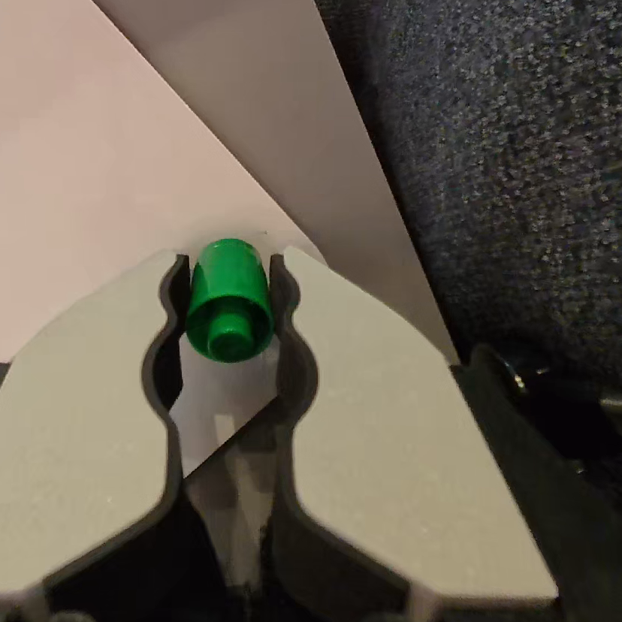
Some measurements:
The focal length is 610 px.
### camera-to-surface at (460,121) minus camera-to-surface at (303,588)? Tell me briefly.
About 2.2 inches.

### camera-to-surface at (79,28) minus camera-to-surface at (518,85)? Tell me briefly.
About 1.2 inches.

### camera-to-surface at (449,128) minus camera-to-surface at (562,16)? Tell me briefly.
About 1.0 inches.

### camera to the surface at (48,11) distance pls
Tell me briefly.
It's 5.8 inches away.

